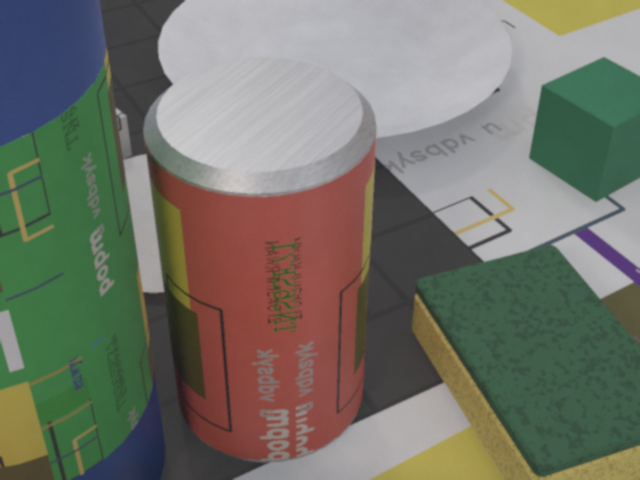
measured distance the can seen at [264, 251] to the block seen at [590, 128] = 21.3cm
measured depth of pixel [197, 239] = 27.8cm
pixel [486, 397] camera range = 33.3cm
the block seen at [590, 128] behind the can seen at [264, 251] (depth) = 15.9cm
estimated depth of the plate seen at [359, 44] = 54.6cm
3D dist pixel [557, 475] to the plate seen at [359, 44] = 29.7cm
